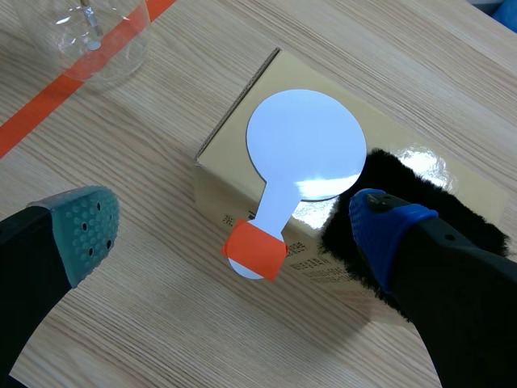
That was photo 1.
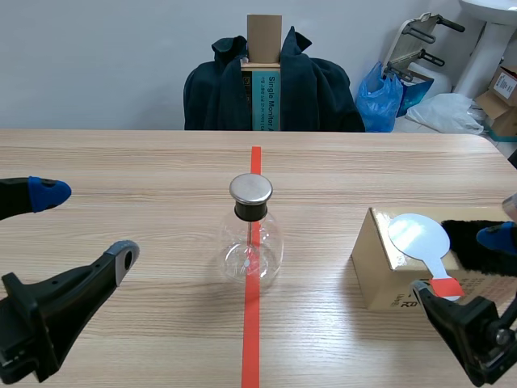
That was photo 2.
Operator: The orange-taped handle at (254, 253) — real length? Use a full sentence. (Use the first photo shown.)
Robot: Lengthwise, the orange-taped handle at (254, 253) comes in at around 30 mm.
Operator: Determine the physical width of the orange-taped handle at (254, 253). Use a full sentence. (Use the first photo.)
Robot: Side to side, the width of the orange-taped handle at (254, 253) is about 20 mm.
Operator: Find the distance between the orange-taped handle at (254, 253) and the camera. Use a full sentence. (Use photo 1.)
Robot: The camera depth at the orange-taped handle at (254, 253) is 159 mm.
